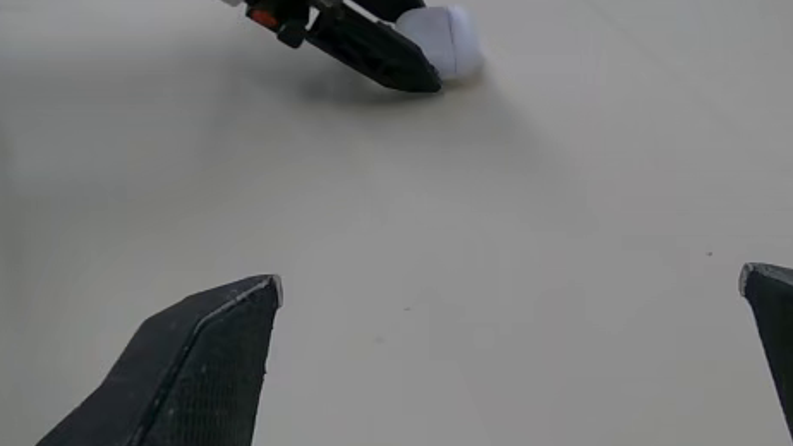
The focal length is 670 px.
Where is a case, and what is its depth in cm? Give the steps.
Pixel: (445, 40)
Opposite edges: (420, 8), (477, 72)
Apparent span = sqrt((477 - 420)^2 + (72 - 8)^2) = 86 px
Real span: about 4.7 cm
Distance = focal length * real span / apparent span = 670 * 4.7 / 86 = 36.6 cm
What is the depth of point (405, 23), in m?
0.369
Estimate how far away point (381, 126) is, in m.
0.345
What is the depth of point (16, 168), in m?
0.315
